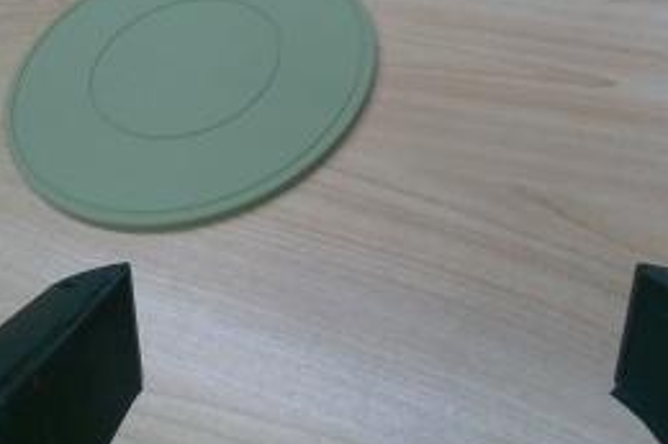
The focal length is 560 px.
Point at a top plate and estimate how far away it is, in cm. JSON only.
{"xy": [188, 91], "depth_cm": 23.4}
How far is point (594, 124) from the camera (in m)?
0.20
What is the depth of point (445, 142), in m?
0.21
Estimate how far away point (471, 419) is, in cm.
15.9
